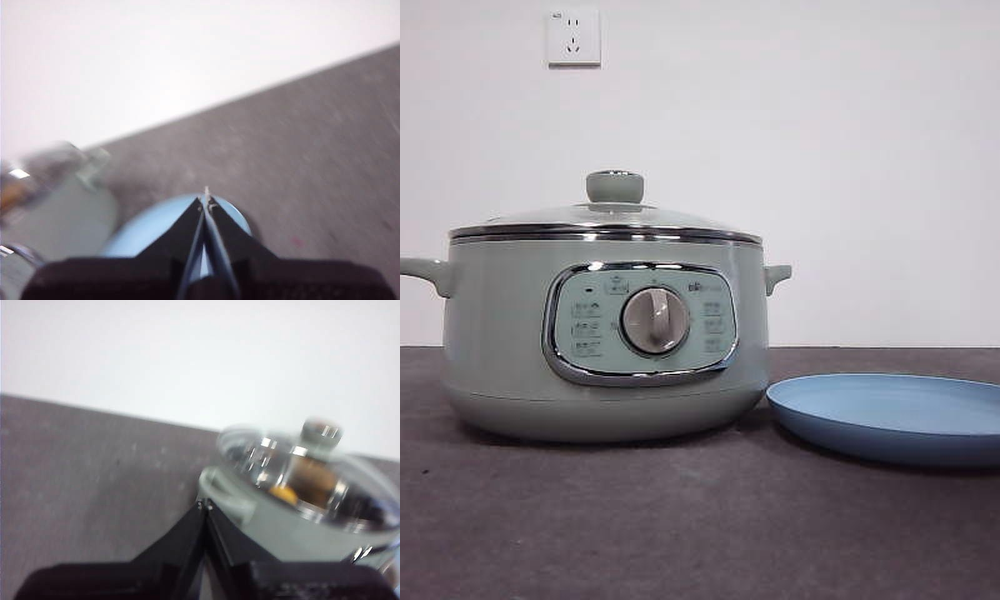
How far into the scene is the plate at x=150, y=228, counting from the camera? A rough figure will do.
Close to 40 centimeters.
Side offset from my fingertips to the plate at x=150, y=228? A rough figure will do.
It's 8 centimeters to the left.
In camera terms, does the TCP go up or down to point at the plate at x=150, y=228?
In the picture, down.
